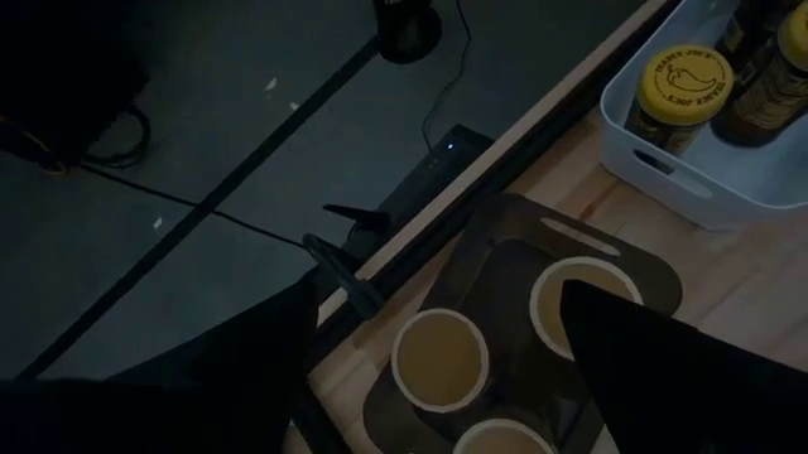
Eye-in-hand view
| the tan-lidded jars depth along approach from the gripper tips | 10.2cm. |
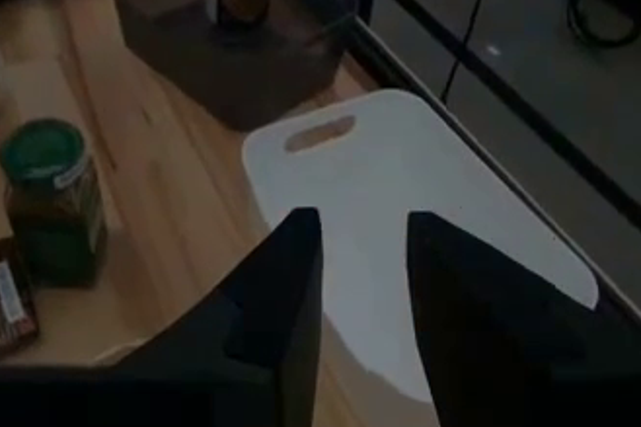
| the green-lidded jar depth along approach from the gripper tips | 20.2cm. |
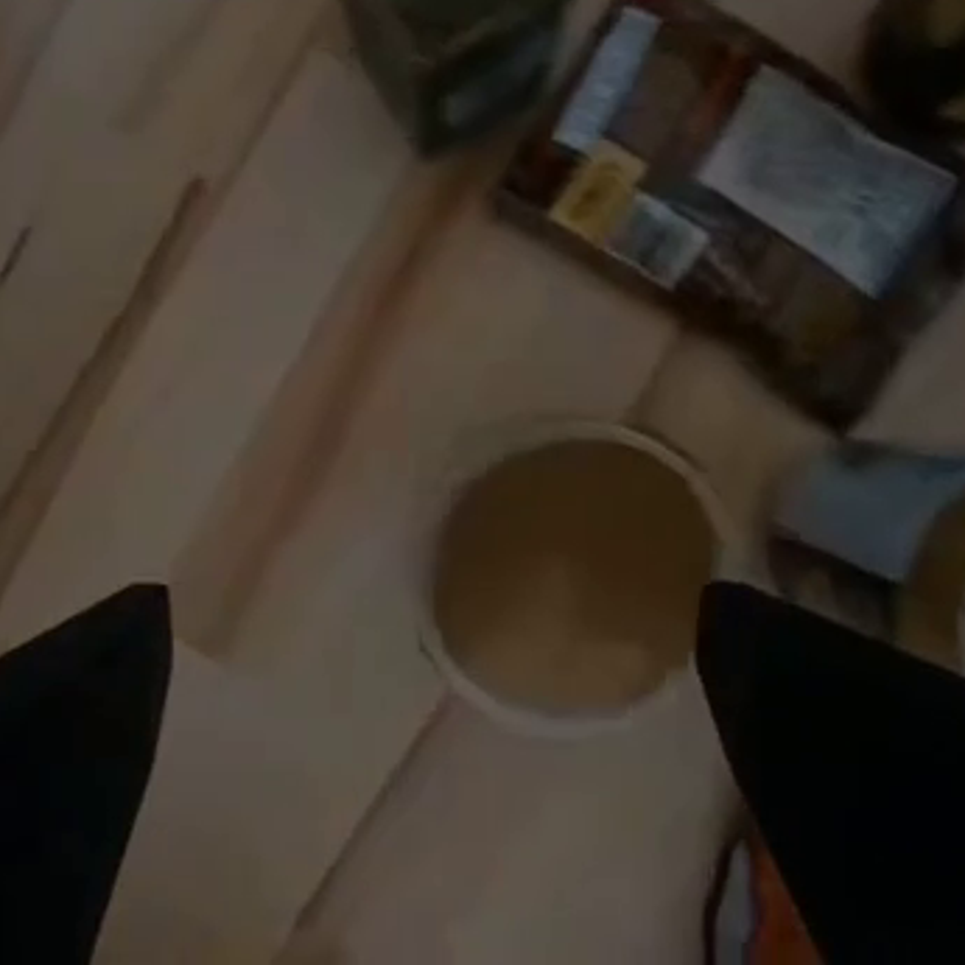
| the brown packet near <759, 194> depth along approach from the gripper tips | 15.8cm. |
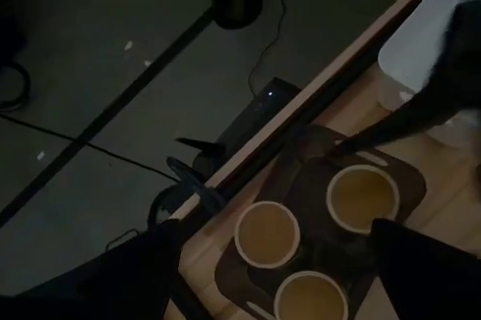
| the brown-grey bin near <237, 287> depth along approach from the gripper tips | 18.6cm. |
